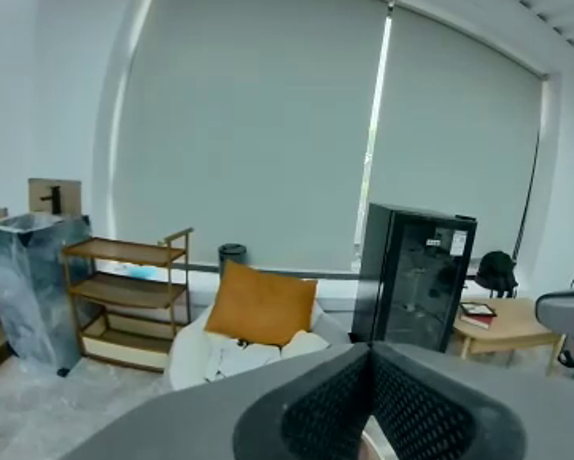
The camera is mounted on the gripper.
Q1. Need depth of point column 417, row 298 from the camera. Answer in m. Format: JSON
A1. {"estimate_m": 0.86}

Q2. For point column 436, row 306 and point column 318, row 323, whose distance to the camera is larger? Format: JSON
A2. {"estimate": "point column 318, row 323"}

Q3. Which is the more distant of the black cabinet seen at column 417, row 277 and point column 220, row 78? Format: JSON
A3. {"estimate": "point column 220, row 78"}

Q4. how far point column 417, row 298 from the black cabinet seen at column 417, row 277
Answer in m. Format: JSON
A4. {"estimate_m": 0.10}

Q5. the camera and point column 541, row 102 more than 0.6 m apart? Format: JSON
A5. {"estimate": true}

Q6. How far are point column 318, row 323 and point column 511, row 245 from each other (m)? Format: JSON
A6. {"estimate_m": 2.01}

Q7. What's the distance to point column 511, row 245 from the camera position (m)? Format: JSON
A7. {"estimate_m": 1.64}

